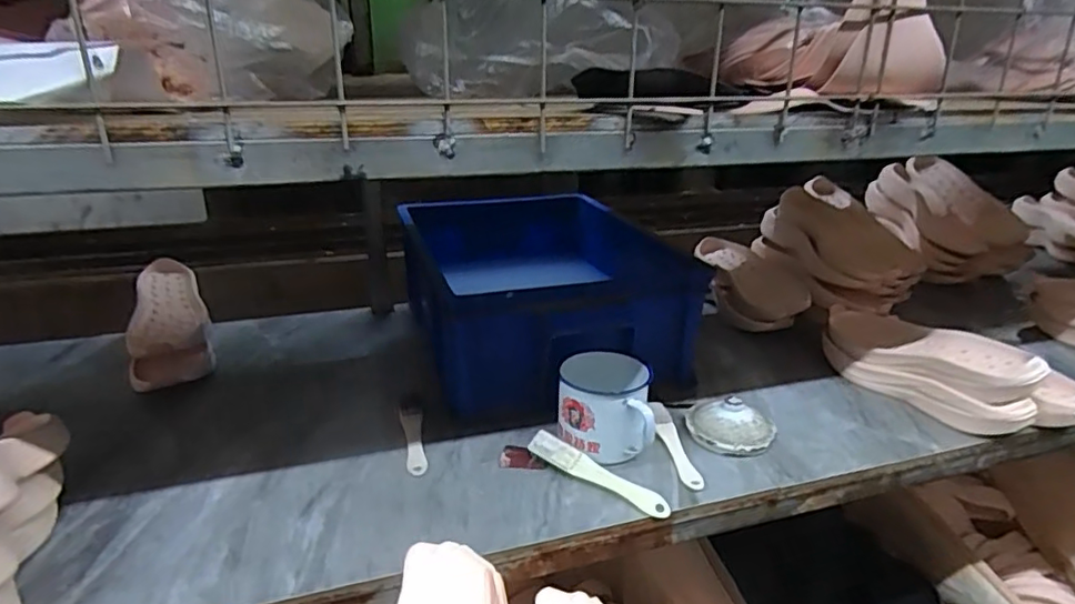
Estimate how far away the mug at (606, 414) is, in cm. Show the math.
Opposite edges: (604, 351), (604, 464)
Physical span across the view ≈ 12.9 cm
Apparent span = 464 - 351 = 113 px
Focal length ≈ 630 px
Distance from the camera = focal length * physical span / apparent span = 630 * 12.9 / 113 = 71.9 cm
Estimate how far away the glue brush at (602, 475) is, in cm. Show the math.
Opposite edges: (532, 439), (670, 516)
Physical span across the view ≈ 16.6 cm
Apparent span = sqrt((670 - 532)^2 + (516 - 439)^2) = 158 px
Distance from the camera = focal length * physical span / apparent span = 630 * 16.6 / 158 = 66.2 cm
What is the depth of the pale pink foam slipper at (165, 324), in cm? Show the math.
Opposite edges: (166, 257), (166, 387)
Physical span across the view ≈ 19.3 cm
Apparent span = 387 - 257 = 130 px
Distance from the camera = focal length * physical span / apparent span = 630 * 19.3 / 130 = 93.5 cm
